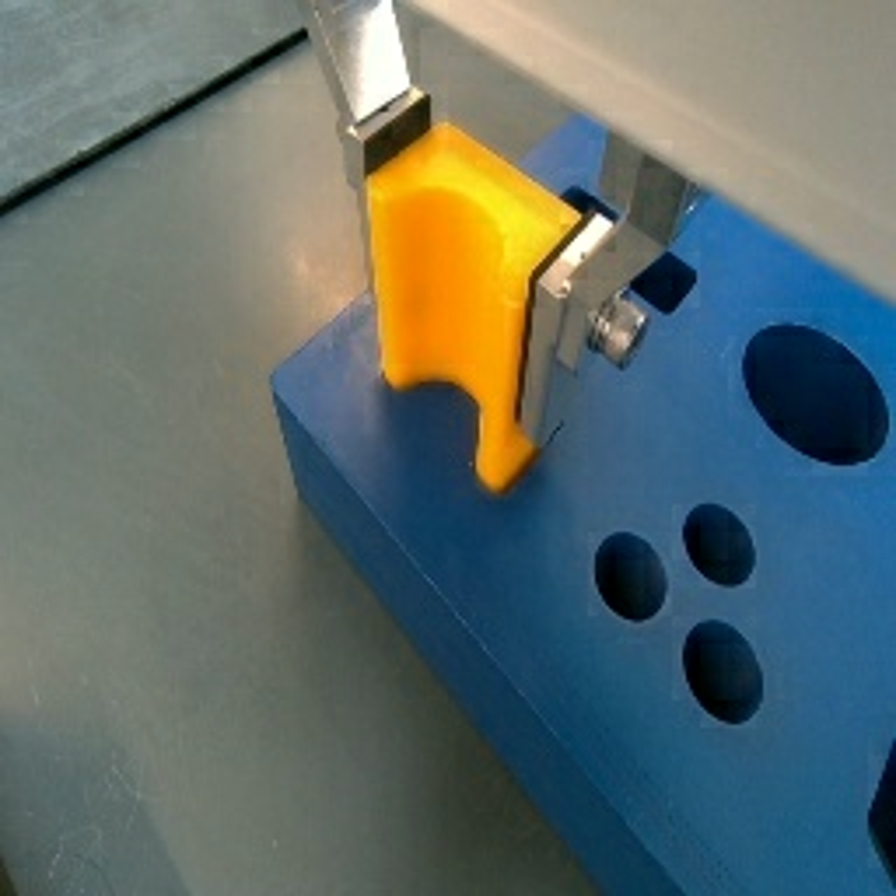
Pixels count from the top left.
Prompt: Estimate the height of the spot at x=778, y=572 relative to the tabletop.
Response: It's 5 centimeters up.

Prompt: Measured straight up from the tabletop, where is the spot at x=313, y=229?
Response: Its height is 0 centimeters.

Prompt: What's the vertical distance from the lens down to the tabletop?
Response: It's 18 centimeters up.

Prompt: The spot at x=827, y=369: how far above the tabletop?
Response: It's 4 centimeters up.

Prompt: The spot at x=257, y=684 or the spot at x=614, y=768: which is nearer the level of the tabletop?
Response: It's the spot at x=257, y=684.

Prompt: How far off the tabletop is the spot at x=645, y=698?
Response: It's 5 centimeters up.

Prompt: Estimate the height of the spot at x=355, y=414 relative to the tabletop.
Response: It's 5 centimeters up.

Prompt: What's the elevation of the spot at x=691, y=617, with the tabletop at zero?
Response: Its height is 5 centimeters.

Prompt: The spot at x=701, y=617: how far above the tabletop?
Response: Its height is 5 centimeters.

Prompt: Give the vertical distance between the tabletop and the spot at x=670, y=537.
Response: Its height is 5 centimeters.

